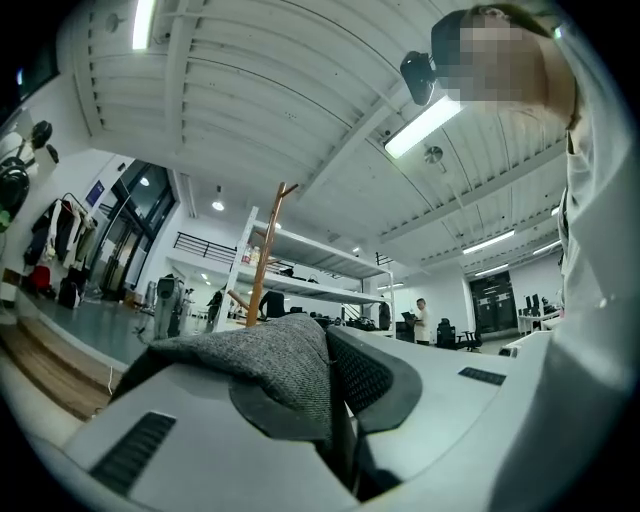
Input: Please tell me the depth of the coat rack seen at 263,254 as seen from the camera.
a. 0.28 m
b. 0.52 m
Output: b
Input: Report the depth value at point 412,216.
a. 1.14 m
b. 0.25 m
c. 0.54 m
d. 2.43 m
Output: d
Input: Quick one: depth of point 452,198?
a. 7.44 m
b. 3.73 m
c. 1.87 m
d. 14.83 m
Output: c
Input: What is the direct line distance between point 412,216 and point 195,275?
a. 8.00 m
b. 3.96 m
c. 16.14 m
Output: a
Input: What's the depth to point 380,246?
a. 3.12 m
b. 2.02 m
c. 4.84 m
d. 1.30 m
Output: a
Input: I need to know: is point 321,179 nearer the camera than point 195,275 is?
a. No
b. Yes
Output: b
